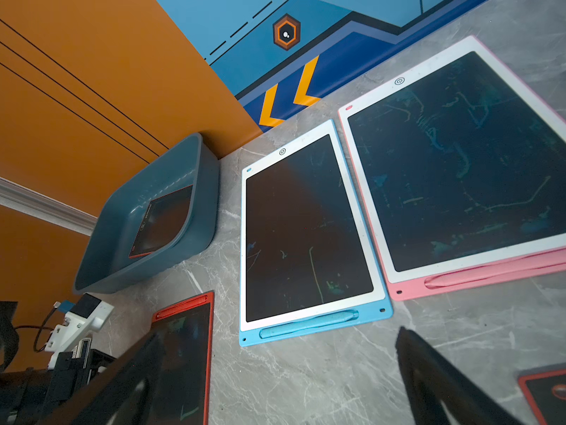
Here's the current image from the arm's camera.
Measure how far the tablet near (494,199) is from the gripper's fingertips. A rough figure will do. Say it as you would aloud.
two hundred forty-six millimetres
